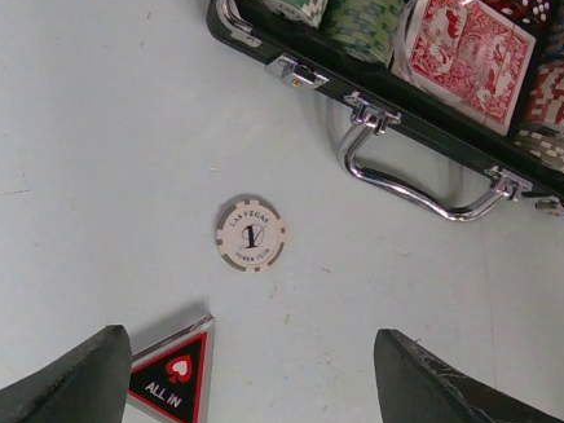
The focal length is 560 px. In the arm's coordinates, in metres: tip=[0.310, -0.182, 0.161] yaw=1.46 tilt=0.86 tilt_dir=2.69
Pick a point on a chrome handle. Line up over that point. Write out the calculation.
Chrome handle: at (371, 118)
Where the gripper would land: (143, 285)
Error right in the picture ≈ 0.117 m
Error up in the picture ≈ 0.088 m
Picture right, in the arm's axes = (cos(yaw), sin(yaw)) = (cos(1.46), sin(1.46)) = (0.111, 0.994)
Picture up, in the arm's axes = (-sin(yaw), cos(yaw)) = (-0.994, 0.111)
Move = error right × picture right + error up × picture up = 0.117 × (0.111, 0.994) + 0.088 × (-0.994, 0.111) = (-0.074, 0.126) m
New position = tip + move = (0.310, -0.182) + (-0.074, 0.126) = (0.236, -0.056) m
Length of the move = √((-0.074)² + 0.126²) = 0.146 m
Lined up before the move (within 0.02 m)? 0.146 ≥ 0.02, so no
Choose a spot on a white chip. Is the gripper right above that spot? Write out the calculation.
White chip: at (250, 234)
Where the gripper would land: (143, 285)
Error right in the picture ≈ 0.060 m
Error up in the picture ≈ 0.026 m
Picture right, in the arm's axes = (cos(yaw), sin(yaw)) = (cos(1.46), sin(1.46)) = (0.111, 0.994)
Picture up, in the arm's axes = (-sin(yaw), cos(yaw)) = (-0.994, 0.111)
Move = error right × picture right + error up × picture up = 0.060 × (0.111, 0.994) + 0.026 × (-0.994, 0.111) = (-0.019, 0.063) m
New position = tip + move = (0.310, -0.182) + (-0.019, 0.063) = (0.291, -0.119) m
Length of the move = √((-0.019)² + 0.063²) = 0.066 m
Lined up (within 0.02 m)? 0.066 ≥ 0.02, so no
